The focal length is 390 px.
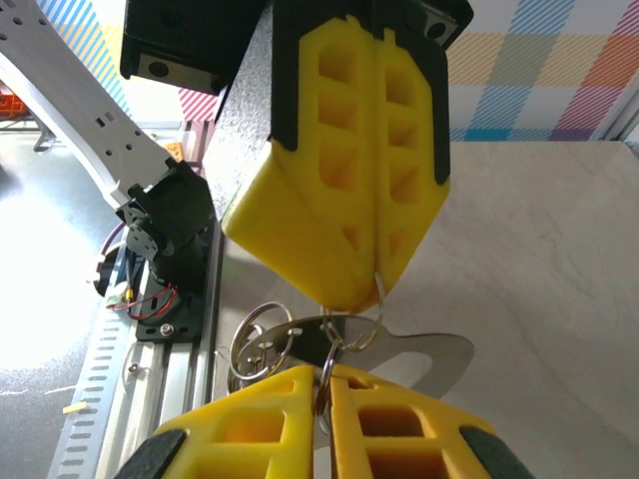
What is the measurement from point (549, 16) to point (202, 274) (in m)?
0.635

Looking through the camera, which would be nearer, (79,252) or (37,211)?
(79,252)

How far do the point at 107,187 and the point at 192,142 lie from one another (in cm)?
30.9

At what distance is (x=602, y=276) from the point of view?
20.28 inches

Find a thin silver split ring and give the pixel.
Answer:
(379, 300)

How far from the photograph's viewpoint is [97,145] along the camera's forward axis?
13.44 inches

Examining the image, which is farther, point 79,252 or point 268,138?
point 79,252

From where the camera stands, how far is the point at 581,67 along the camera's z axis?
0.662 m

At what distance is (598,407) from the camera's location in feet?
1.330

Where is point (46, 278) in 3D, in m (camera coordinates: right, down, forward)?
(-0.328, 0.046, 0.475)

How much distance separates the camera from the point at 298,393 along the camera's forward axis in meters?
0.076

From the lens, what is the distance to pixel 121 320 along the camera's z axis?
1.455 feet

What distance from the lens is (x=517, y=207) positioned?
0.594 m

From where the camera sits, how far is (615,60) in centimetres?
65.7

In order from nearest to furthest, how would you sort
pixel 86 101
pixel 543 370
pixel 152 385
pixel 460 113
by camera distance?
pixel 86 101
pixel 152 385
pixel 543 370
pixel 460 113

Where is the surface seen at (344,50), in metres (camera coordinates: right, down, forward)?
(0.007, -0.043, 0.088)

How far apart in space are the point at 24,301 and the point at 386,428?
520 mm

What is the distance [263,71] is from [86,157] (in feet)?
1.102
